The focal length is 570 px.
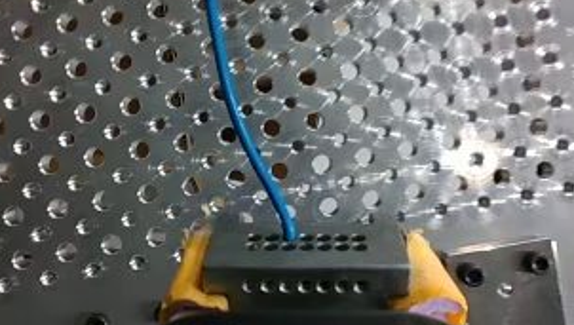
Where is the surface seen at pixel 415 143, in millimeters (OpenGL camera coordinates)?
(59, 9, -260)

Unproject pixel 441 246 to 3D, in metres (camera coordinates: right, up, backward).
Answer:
(0.071, -0.039, -0.262)

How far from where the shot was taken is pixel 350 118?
0.850ft

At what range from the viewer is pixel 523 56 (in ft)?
0.852

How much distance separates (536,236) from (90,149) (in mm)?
207

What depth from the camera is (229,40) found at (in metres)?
0.257

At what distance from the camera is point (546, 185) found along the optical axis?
26.2cm

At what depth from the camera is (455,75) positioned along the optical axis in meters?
0.259

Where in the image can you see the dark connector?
[306, 272]

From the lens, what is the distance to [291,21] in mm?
257

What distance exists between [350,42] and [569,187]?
12.0cm

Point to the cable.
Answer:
(229,101)

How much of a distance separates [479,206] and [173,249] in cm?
14.1

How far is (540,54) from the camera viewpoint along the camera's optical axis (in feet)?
0.854

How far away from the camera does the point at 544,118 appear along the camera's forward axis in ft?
0.856

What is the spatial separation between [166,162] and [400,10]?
4.94 inches
